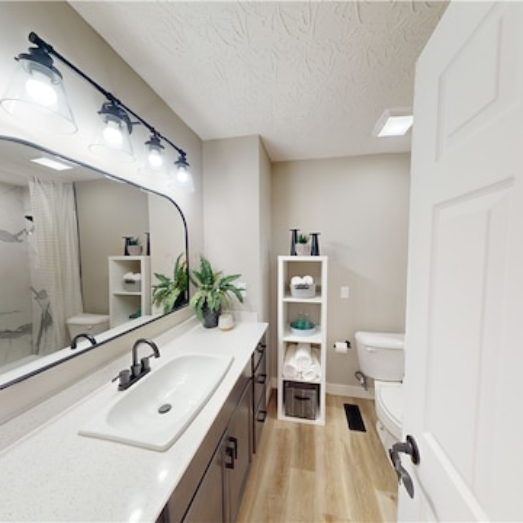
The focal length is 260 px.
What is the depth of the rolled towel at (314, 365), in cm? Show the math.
Edge pixels: (318, 350), (310, 382)
Real size ≈ 24.8 cm
Apparent size = √((318 - 310)² + (382 - 350)²) = 33 px
Depth = focal length × real size / apparent size = 260 × 24.8 / 33 = 195.4 cm
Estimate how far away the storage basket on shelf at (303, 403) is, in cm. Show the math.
Edge pixels: (301, 382), (301, 419)
Real size ≈ 28.2 cm
Apparent size = 419 - 382 = 37 px
Depth = focal length × real size / apparent size = 260 × 28.2 / 37 = 198.2 cm
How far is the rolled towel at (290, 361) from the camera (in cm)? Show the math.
Edge pixels: (291, 343), (289, 379)
Real size ≈ 27.2 cm
Apparent size = √((291 - 289)² + (379 - 343)²) = 36 px
Depth = focal length × real size / apparent size = 260 × 27.2 / 36 = 196.4 cm
